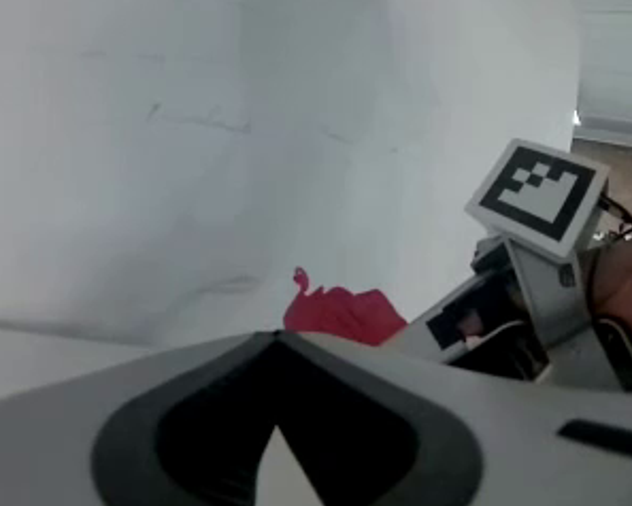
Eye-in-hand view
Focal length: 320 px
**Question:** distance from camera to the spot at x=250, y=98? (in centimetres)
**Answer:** I'd say 23.6 centimetres.

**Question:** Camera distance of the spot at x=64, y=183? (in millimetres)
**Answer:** I'd say 169 millimetres.

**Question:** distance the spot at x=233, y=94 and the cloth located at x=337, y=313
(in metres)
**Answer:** Looks like 0.196 metres.

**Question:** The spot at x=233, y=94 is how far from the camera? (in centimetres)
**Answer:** About 22.4 centimetres.

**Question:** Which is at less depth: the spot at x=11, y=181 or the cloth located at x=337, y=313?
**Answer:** Should be the spot at x=11, y=181.

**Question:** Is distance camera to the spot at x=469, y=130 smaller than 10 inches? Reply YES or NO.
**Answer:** NO

